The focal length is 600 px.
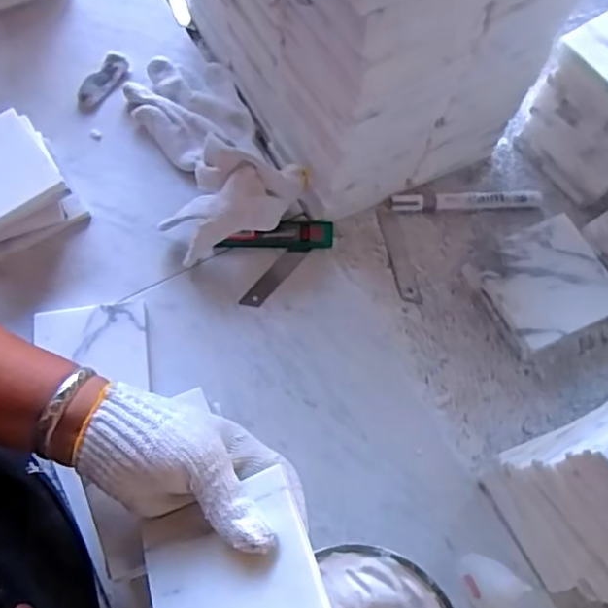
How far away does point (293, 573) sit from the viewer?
316 mm

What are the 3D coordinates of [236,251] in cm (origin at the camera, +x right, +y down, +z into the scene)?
(-6.6, -5.0, 58.1)

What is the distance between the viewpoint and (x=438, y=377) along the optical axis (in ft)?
1.802

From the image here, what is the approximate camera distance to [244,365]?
1.757ft

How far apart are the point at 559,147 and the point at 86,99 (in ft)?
1.574

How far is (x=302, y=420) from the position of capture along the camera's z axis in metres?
0.516

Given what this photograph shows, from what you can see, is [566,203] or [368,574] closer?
[368,574]

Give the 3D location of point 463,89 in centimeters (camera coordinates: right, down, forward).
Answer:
(12.9, -17.3, 51.6)

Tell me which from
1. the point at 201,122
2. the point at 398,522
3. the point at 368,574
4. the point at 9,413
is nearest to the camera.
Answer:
the point at 9,413

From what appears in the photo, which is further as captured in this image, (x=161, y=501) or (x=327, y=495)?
(x=327, y=495)

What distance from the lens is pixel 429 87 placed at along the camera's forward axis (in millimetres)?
484

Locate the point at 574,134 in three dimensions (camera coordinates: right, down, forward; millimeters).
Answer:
(247, -154, 589)

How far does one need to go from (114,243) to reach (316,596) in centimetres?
39.6

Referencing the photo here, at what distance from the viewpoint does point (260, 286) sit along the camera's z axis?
56.6cm

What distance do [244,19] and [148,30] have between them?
0.180 m

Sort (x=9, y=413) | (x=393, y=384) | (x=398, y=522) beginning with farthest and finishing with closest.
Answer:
(x=393, y=384) → (x=398, y=522) → (x=9, y=413)

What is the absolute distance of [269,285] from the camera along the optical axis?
0.566 meters

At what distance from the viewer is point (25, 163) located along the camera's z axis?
1.757 ft

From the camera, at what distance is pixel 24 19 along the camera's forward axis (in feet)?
2.238

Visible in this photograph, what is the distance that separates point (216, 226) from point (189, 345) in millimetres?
109

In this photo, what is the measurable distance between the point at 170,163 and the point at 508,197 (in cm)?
33.5

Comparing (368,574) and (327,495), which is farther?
(327,495)

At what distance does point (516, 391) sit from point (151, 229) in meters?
0.371
